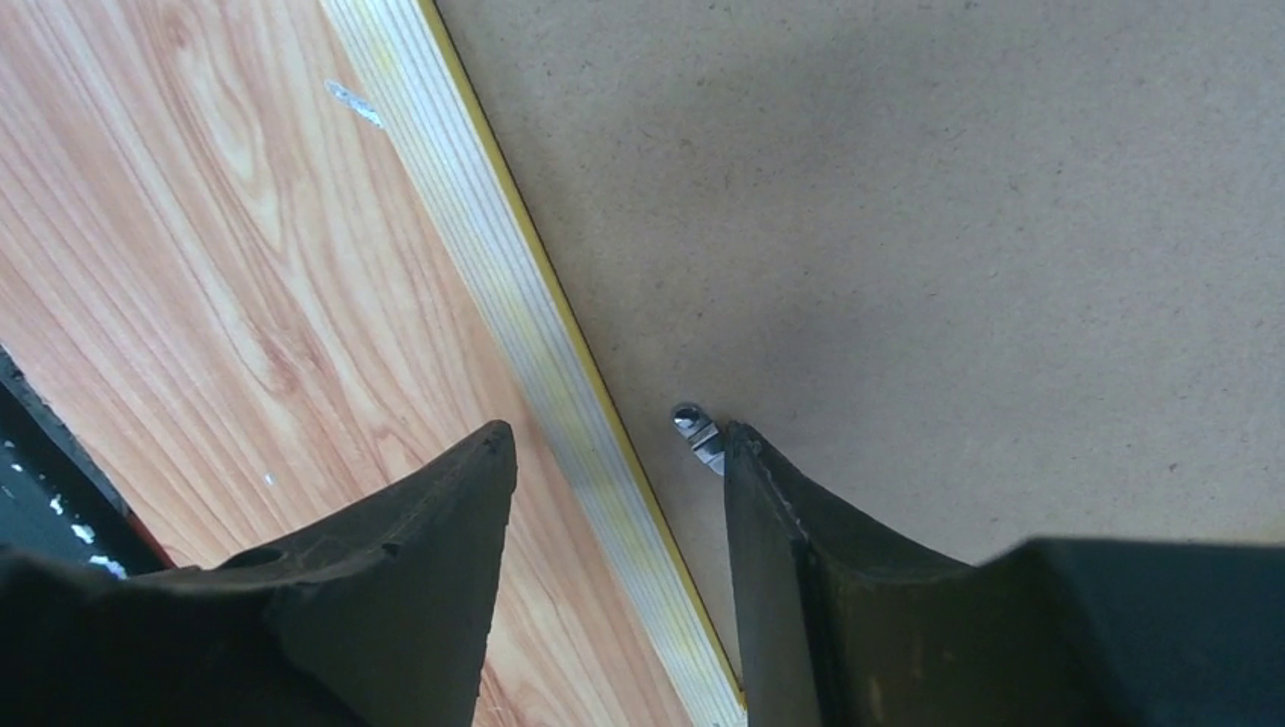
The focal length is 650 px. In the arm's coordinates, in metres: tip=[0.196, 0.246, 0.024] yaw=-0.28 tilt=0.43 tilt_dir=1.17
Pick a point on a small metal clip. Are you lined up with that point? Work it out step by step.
Small metal clip: at (693, 423)
Where the gripper would land: (609, 438)
Gap right in the picture ≈ 0.019 m
Gap up in the picture ≈ 0.003 m
Picture right, in the arm's axes = (cos(yaw), sin(yaw)) = (cos(-0.28), sin(-0.28)) = (0.961, -0.276)
Picture up, in the arm's axes = (-sin(yaw), cos(yaw)) = (0.276, 0.961)
Move = gap right × picture right + gap up × picture up = 0.019 × (0.961, -0.276) + 0.003 × (0.276, 0.961) = (0.019, -0.002) m
Target = tip + move = (0.196, 0.246) + (0.019, -0.002) = (0.215, 0.244) m
Distance to move = √(0.019² + (-0.002)²) = 0.019 m
Lined up (within 0.02 m)? 0.019 < 0.02, so yes
